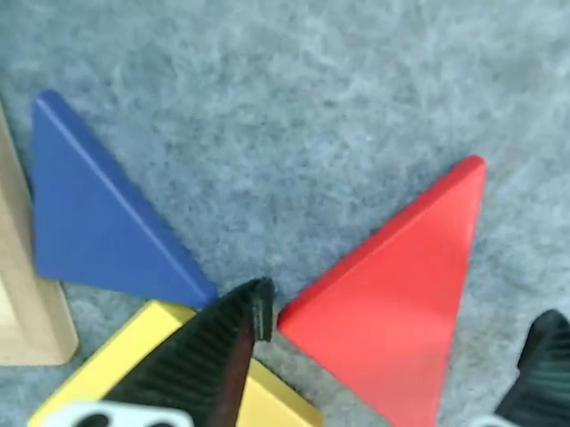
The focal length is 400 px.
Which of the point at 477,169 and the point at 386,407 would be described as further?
the point at 386,407

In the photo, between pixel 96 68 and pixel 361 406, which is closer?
pixel 96 68

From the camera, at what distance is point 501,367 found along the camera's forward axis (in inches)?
4.86

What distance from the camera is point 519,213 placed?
0.339 ft

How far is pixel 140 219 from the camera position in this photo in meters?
0.098

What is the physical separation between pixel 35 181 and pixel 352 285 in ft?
0.268

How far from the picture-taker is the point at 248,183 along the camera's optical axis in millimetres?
102

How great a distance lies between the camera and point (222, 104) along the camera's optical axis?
9.5 cm

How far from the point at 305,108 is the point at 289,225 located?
3.1cm

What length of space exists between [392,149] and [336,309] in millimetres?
45

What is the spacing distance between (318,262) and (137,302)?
5.5cm

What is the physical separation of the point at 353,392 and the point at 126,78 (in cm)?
11.2

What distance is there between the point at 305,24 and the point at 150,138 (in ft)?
0.149

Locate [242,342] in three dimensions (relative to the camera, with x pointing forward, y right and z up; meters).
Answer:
(0.098, -0.013, -0.031)

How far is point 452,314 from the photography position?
109mm

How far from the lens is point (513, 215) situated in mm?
103

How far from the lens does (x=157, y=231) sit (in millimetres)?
102

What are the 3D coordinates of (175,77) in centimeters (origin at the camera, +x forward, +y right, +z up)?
(9.3, -2.8, 3.1)

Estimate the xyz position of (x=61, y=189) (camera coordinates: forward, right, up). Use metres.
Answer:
(0.096, -0.056, 0.006)

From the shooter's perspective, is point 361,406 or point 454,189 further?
point 361,406

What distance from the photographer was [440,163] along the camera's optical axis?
9.9 centimetres
